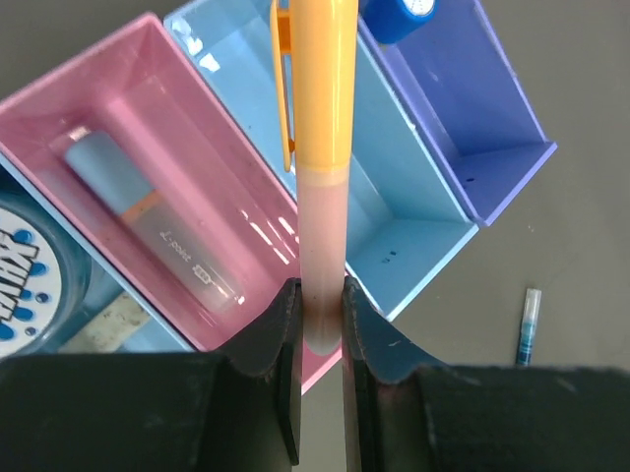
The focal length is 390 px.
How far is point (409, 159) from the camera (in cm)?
21.8
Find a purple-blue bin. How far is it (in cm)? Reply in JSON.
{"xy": [449, 71], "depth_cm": 24.9}
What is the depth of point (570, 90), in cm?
33.5
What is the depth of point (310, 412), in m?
0.273
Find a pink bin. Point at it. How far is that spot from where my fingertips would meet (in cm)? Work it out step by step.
Where the fingertips would meet: at (322, 286), depth ≈ 14.9 cm
Pink bin: at (132, 88), depth ≈ 20.0 cm
Forward = object depth − fingertip depth = 20.0 − 14.9 = 5.1 cm
Right of the fingertips ≈ -9.9 cm
Down from the fingertips ≈ -9.7 cm
Straight-line distance = √(forward² + right² + down²) = √(5.1² + (-9.9)² + (-9.7)²) = 14.8 cm
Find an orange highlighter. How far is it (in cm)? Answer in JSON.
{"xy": [313, 31], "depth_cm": 7.0}
